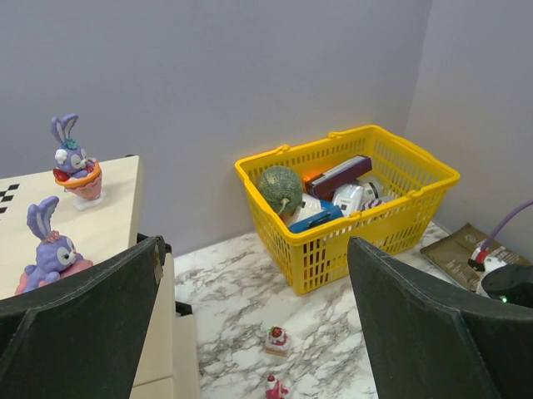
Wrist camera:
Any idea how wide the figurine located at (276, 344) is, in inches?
~2.0 in
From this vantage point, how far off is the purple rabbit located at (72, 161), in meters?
~0.361 m
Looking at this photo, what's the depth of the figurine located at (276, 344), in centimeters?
~65.9 cm
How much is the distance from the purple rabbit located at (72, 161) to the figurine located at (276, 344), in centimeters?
~50.6 cm
